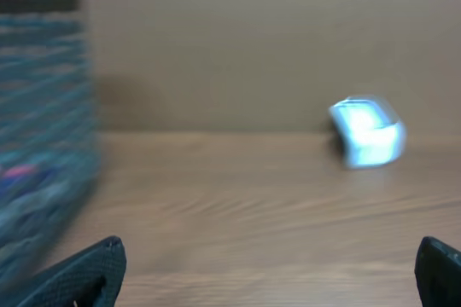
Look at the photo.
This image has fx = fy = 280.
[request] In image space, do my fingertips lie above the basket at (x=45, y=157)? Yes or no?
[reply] No.
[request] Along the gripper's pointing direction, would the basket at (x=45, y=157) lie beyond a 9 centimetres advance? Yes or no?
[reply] yes
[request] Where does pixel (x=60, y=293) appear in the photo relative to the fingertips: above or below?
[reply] In the photo, pixel (x=60, y=293) is below the fingertips.
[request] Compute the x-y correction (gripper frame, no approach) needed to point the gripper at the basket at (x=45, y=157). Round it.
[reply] It's 22 centimetres left and 5 centimetres down.
